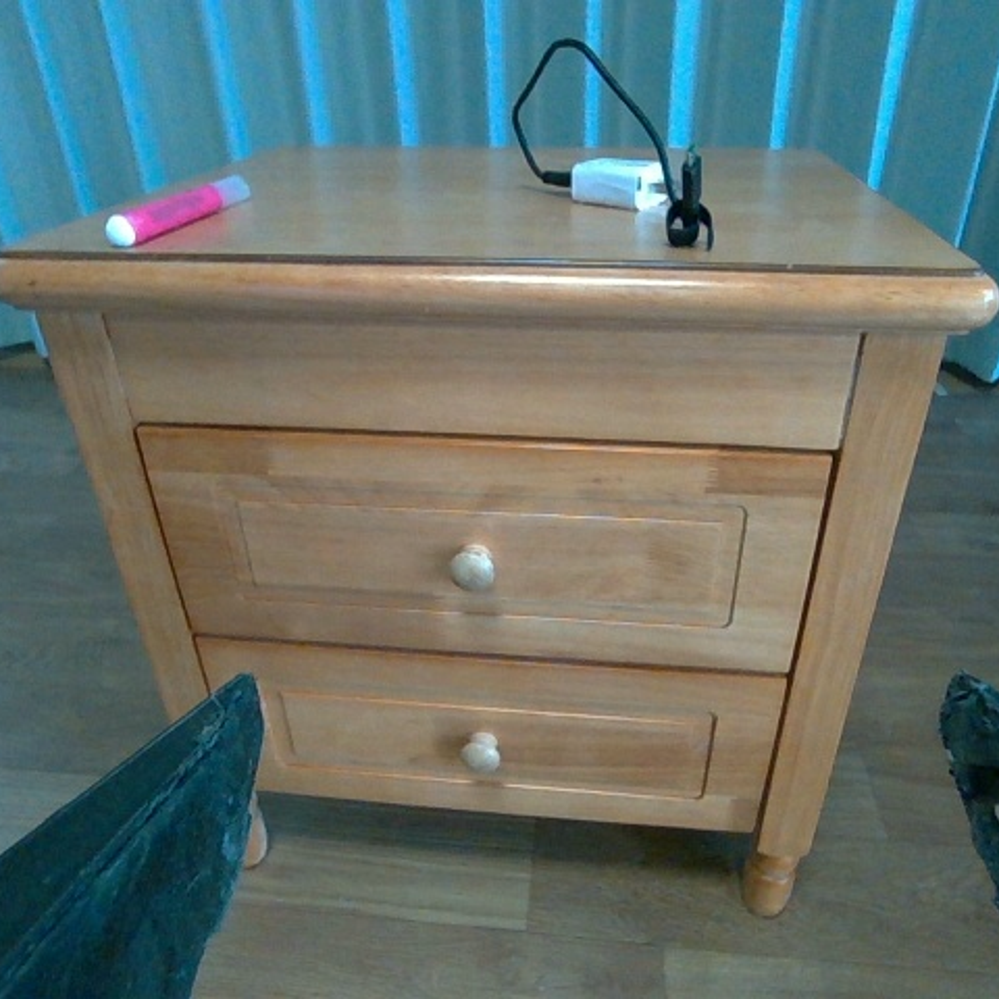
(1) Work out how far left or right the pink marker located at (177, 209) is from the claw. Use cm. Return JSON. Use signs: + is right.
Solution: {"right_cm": -19.5}
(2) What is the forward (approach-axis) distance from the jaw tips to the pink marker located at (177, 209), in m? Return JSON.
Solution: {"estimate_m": 0.392}
